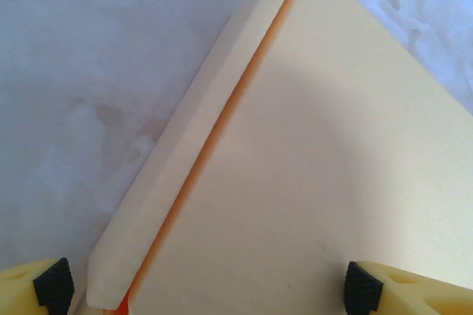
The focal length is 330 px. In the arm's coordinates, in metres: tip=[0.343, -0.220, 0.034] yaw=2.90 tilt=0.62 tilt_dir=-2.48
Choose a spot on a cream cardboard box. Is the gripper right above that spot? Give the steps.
Cream cardboard box: at (312, 153)
Going straight down, the gripper lands at: (207, 278)
Error right in the picture ~ 0.023 m
Error up in the picture ~ 0.036 m
Picture right, in the arm's axes = (cos(yaw), sin(yaw)) = (cos(2.90), sin(2.90)) = (-0.971, 0.239)
Picture up, in the arm's axes = (-sin(yaw), cos(yaw)) = (-0.239, -0.971)
Move = error right * picture right + error up * picture up = 0.023 * (-0.971, 0.239) + 0.036 * (-0.239, -0.971) = (-0.031, -0.029) m
New position = tip + move = (0.343, -0.220) + (-0.031, -0.029) = (0.312, -0.249) m
Length of the move = sqrt((-0.031)**2 + (-0.029)**2) = 0.042 m
Lined up (within 0.02 m)? 0.042 >= 0.02, so no
